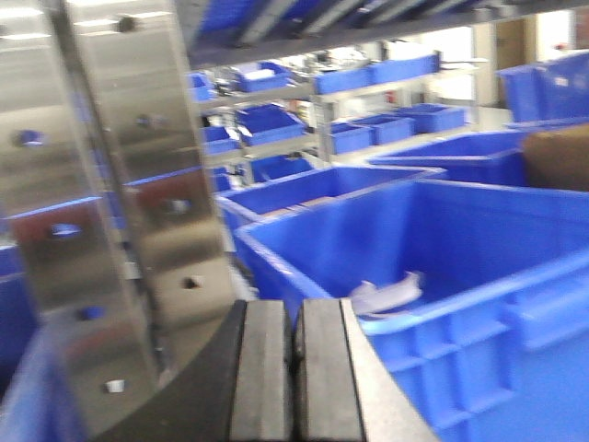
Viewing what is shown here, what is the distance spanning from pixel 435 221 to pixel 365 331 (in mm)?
452

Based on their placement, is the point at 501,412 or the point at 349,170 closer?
the point at 501,412

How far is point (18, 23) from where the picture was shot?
0.694 ft

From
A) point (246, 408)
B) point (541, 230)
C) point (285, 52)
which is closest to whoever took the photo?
point (246, 408)

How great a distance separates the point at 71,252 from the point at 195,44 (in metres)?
0.817

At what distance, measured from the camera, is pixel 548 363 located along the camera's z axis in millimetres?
341

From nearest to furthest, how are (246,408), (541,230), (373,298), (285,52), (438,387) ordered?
(246,408) → (438,387) → (541,230) → (373,298) → (285,52)

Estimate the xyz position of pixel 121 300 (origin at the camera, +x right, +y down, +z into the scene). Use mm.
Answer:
(-92, 55, 256)

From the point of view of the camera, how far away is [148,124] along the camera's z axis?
244mm

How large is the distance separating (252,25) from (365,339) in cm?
84.1

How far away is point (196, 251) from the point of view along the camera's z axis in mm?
272

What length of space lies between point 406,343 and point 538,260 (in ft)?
1.063

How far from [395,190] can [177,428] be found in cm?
70.1

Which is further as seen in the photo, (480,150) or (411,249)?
(480,150)

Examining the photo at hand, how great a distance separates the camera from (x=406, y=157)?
1081 mm

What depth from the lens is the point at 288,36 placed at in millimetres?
1041

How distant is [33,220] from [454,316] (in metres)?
0.253

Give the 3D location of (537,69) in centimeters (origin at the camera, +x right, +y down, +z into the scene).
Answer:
(68.0, -35.8, 123.5)

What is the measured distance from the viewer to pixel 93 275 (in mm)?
247

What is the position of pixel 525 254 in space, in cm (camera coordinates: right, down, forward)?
(28.9, 6.3, 55.1)

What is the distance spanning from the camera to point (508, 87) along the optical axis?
4.348ft

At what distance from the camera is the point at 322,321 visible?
10.1cm

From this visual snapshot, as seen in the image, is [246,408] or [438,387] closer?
[246,408]
